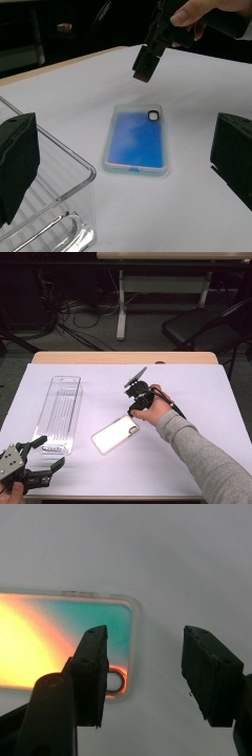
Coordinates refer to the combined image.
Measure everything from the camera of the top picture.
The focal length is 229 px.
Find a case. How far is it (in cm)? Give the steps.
Location: (136, 141)
Endpoints: (106, 140), (164, 140)
Apparent size = 164 - 106 = 58 px
Physical size ≈ 7.6 cm
Distance from the camera = focal length · physical size / apparent size = 229 · 7.6 / 58 = 30.0 cm
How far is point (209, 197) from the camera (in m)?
0.224
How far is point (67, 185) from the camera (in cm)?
19.7
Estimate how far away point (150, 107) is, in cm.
37.7
